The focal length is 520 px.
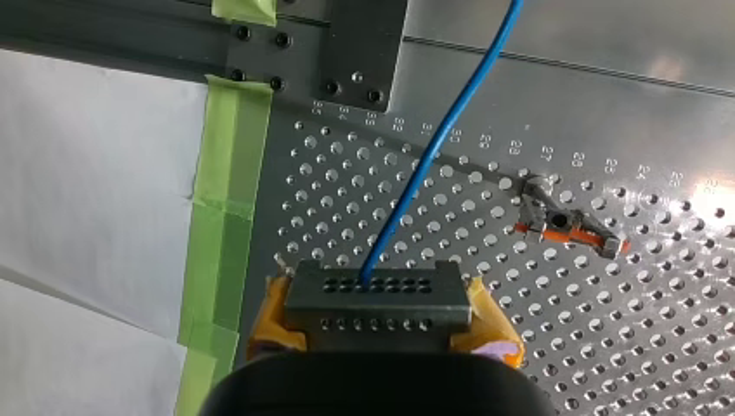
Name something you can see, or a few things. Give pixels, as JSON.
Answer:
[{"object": "connector", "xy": [377, 290]}]

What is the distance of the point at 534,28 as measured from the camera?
13.06 inches

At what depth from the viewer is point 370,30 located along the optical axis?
0.35 m

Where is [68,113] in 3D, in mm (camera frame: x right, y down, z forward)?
(-240, -87, 417)

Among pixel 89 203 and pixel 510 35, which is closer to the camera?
pixel 510 35

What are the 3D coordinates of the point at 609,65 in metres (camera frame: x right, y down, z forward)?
(0.149, -0.098, 0.326)

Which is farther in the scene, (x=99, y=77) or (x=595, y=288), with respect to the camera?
(x=99, y=77)

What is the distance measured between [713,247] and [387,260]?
0.690 ft

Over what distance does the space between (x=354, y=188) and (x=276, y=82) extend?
3.67 inches

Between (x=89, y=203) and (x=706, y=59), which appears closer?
(x=706, y=59)

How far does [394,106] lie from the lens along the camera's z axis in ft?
1.18

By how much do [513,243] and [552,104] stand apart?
0.309ft

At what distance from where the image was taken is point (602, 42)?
12.78 inches

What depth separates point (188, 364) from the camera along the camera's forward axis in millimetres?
431

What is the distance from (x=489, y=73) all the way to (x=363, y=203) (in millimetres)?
123

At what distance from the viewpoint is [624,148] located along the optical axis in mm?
332

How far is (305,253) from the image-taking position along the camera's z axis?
1.286ft

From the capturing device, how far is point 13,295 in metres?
0.46
